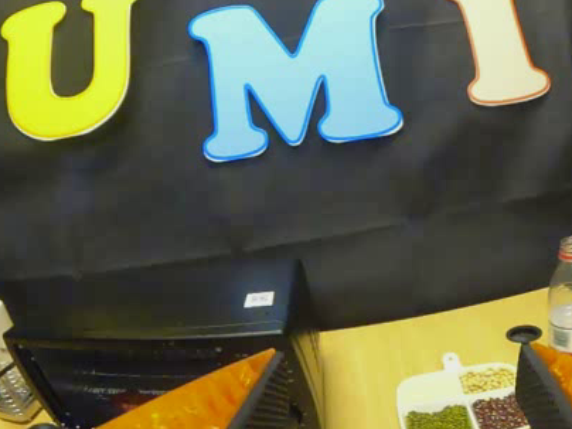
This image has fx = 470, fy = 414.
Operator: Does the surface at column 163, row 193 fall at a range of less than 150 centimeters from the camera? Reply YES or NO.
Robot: YES
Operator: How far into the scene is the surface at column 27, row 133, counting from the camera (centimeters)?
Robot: 75.2
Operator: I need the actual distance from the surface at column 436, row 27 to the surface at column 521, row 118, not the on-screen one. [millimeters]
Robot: 230
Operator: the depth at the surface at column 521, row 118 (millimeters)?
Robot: 674
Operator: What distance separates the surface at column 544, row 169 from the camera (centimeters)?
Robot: 67.9
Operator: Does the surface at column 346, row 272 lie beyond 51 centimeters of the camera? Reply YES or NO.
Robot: YES
